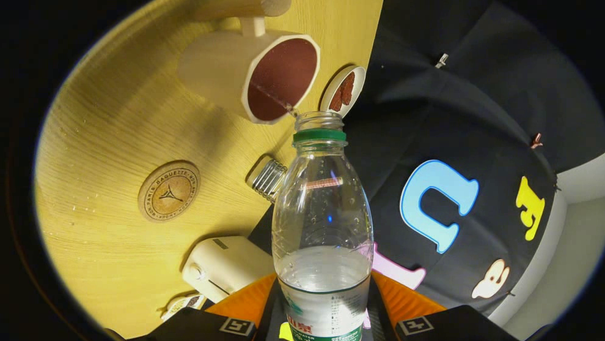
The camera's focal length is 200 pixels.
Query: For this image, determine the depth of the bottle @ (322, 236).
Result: In this image, the depth of the bottle @ (322, 236) is roughly 95 mm.
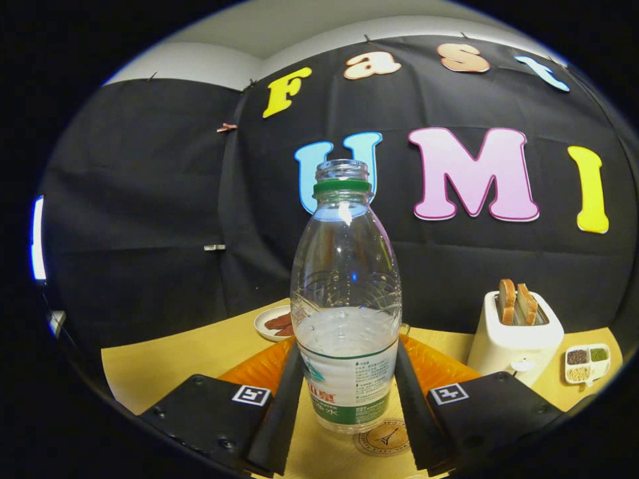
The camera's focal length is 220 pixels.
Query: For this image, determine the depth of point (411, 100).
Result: In this image, the depth of point (411, 100) is roughly 494 mm.
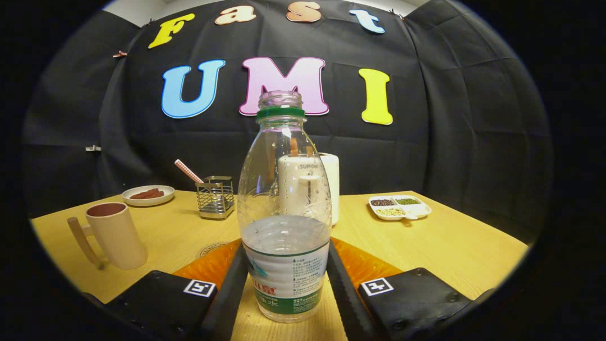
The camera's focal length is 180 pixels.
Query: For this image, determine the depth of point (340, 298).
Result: In this image, the depth of point (340, 298) is roughly 78 mm.
